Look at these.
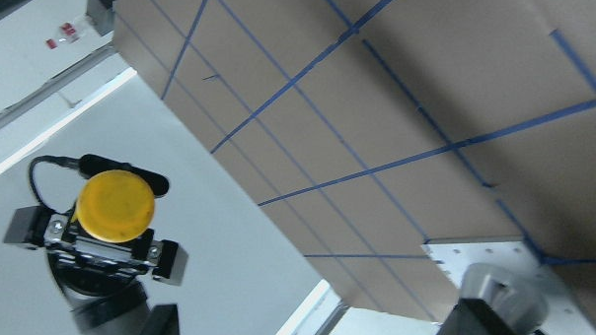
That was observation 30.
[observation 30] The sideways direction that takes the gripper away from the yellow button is right.
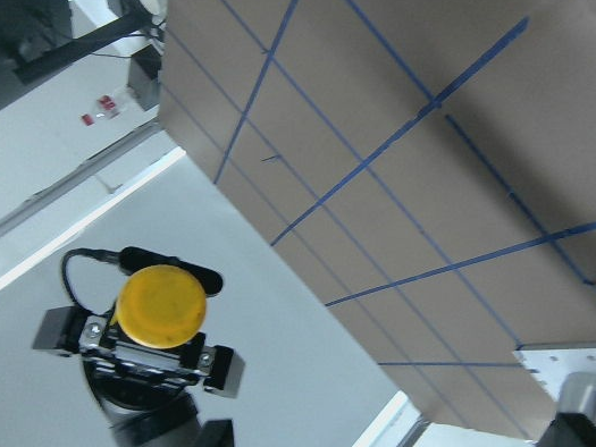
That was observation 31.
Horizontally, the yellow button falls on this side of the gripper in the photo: left
